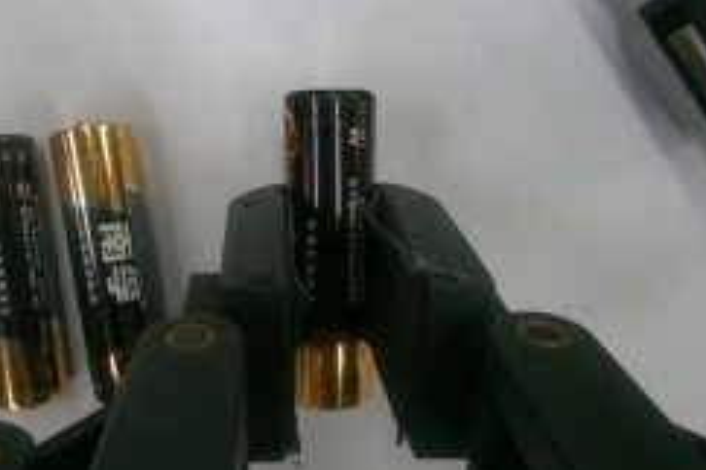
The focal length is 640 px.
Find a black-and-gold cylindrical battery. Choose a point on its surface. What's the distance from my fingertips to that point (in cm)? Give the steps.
Where the fingertips would meet: pixel (332, 290), depth ≈ 11.2 cm
Black-and-gold cylindrical battery: pixel (112, 258), depth ≈ 10.9 cm
Forward = object depth - fingertip depth = 10.9 - 11.2 = -0.3 cm
Right of the fingertips ≈ -3.8 cm
Down from the fingertips ≈ -0.6 cm
Distance = sqrt(forward^2 + right^2 + down^2) = sqrt((-0.3)^2 + (-3.8)^2 + (-0.6)^2) = 3.9 cm
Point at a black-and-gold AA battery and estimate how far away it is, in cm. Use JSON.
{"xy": [10, 258], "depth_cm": 11.1}
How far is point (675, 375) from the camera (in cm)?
11.5
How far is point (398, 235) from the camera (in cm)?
8.2
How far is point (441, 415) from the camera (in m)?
0.075
